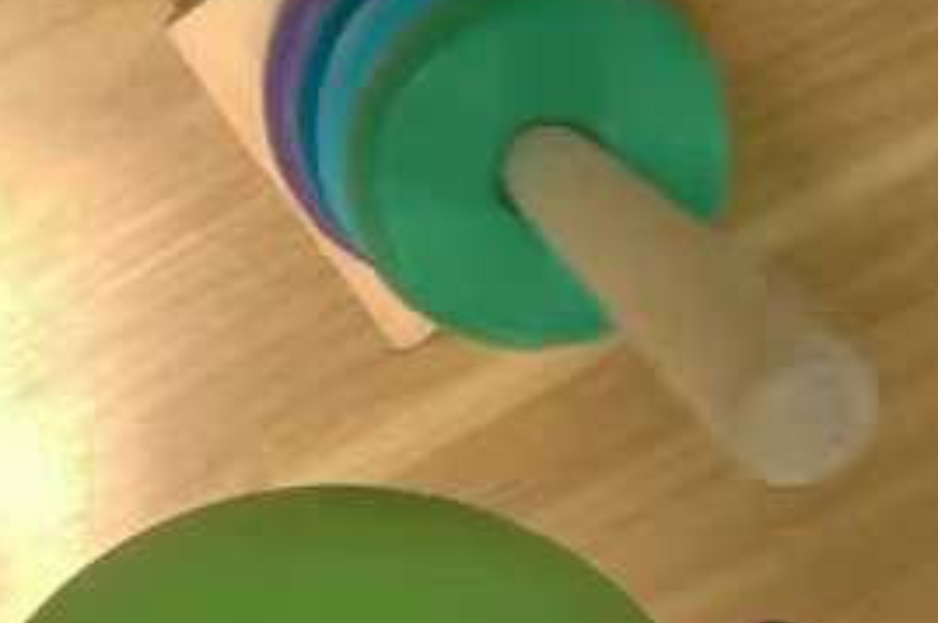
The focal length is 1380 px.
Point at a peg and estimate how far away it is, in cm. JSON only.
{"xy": [701, 313], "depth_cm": 13.6}
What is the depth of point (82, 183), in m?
0.293
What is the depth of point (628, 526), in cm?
33.1
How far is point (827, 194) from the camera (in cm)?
31.1
